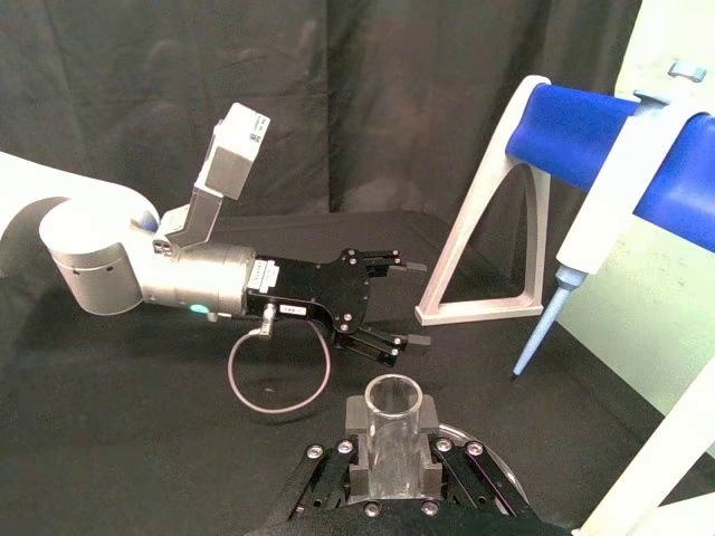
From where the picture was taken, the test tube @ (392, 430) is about 14 centimetres away.
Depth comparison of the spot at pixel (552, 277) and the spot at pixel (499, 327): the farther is the spot at pixel (552, 277).
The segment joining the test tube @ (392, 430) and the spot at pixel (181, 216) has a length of 23 centimetres.
